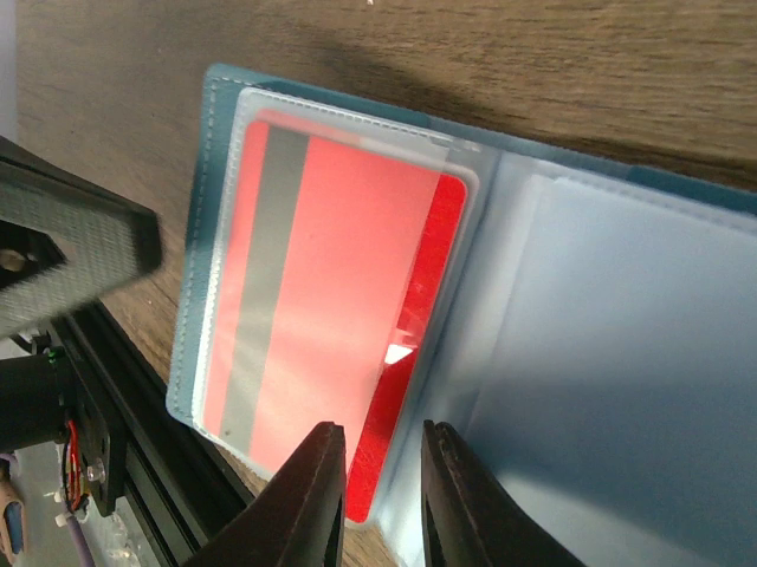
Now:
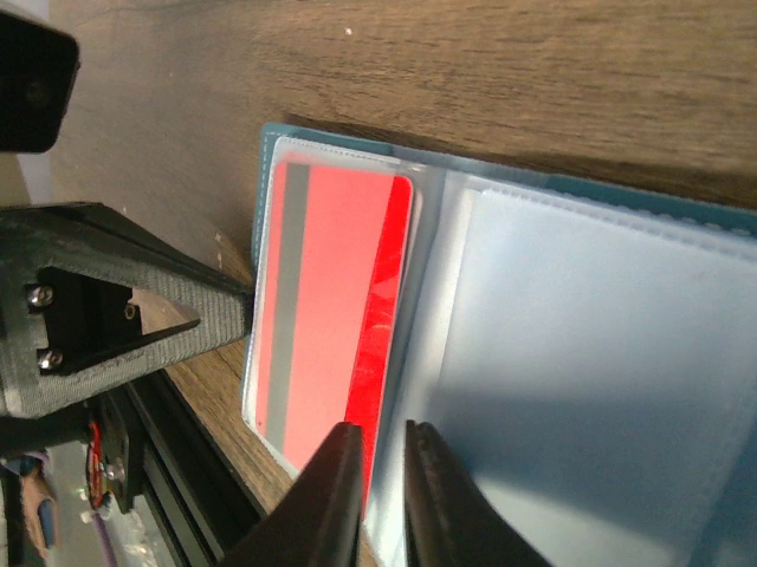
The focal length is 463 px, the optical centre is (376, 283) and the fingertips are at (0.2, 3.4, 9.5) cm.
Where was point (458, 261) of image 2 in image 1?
[518, 252]
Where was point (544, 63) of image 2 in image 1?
[603, 32]
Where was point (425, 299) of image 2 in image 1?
[468, 289]
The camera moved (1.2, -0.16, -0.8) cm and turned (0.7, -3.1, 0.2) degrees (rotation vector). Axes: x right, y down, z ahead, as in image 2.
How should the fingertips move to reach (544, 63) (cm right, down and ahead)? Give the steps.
Same point in image 1: (603, 32)
Lens distortion: small
Without the rotation = (603, 32) rotated by (-0.7, 3.1, -0.2) degrees = (632, 31)
Parallax in x = 632 - 544 = 88 px
Pixels from centre = 632 - 376 = 256 px
Depth = (focal length × move right - pixels from centre × move ahead) / parallax = (463 × 1.2 - 256 × (-0.8)) / 88 = (555.6 - (-204.8)) / 88 = 760.4 / 88 = 8.6 cm
Right of the camera = (x - centre x) × depth / focal length = (544 - 376) × 8.6 / 463 = 3.1 cm
Down from the camera = (y - centre y) × depth / focal length = (63 - 283) × 8.6 / 463 = -4.1 cm
From the fingertips = (right, down, depth) - fingertips = (3.1, -4.1, 8.6) - (0.2, 3.4, 9.5) = (2.9, -7.5, -0.9) cm
Between the fingers? no
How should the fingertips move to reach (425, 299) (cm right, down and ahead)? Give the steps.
Same point in image 1: (468, 289)
Lens distortion: small
Without the rotation = (468, 289) rotated by (-0.7, 3.1, -0.2) degrees = (494, 294)
Parallax in x = 494 - 425 = 69 px
Pixels from centre = 494 - 376 = 118 px
Depth = (focal length × move right - pixels from centre × move ahead) / parallax = (463 × 1.2 - 118 × (-0.8)) / 69 = (555.6 - (-94.4)) / 69 = 650 / 69 = 9.4 cm
Right of the camera = (x - centre x) × depth / focal length = (425 - 376) × 9.4 / 463 = 1.0 cm
Down from the camera = (y - centre y) × depth / focal length = (299 - 283) × 9.4 / 463 = 0.3 cm
From the fingertips = (right, down, depth) - fingertips = (1.0, 0.3, 9.4) - (0.2, 3.4, 9.5) = (0.8, -3.1, -0.1) cm
Between the fingers? no
